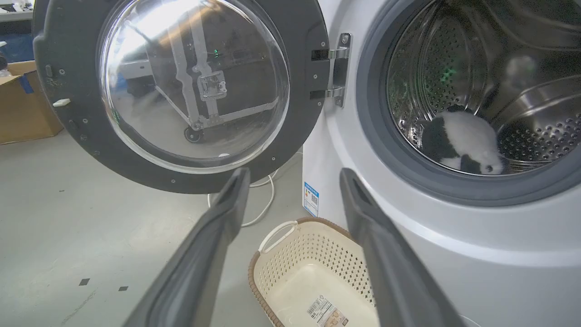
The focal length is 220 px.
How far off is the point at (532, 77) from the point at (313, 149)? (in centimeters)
53 cm
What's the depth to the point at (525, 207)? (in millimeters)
272 mm
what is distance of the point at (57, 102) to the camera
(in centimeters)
31 cm
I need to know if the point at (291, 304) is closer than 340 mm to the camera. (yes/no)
No
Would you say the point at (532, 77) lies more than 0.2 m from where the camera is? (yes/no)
Yes
